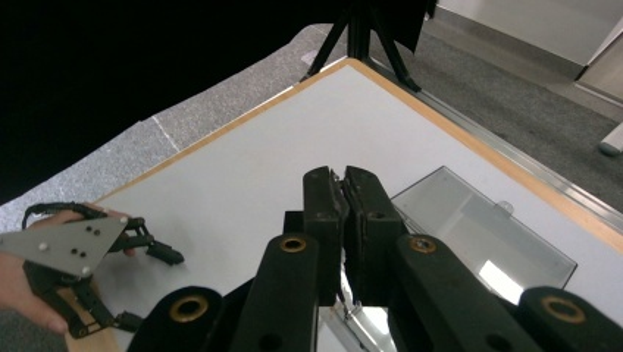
Compare the depth of the surface at (607, 41) and the box at pixel (476, 236). Which is farther? -> the surface at (607, 41)
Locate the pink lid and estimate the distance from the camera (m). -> I don't see any pink lid in this image.
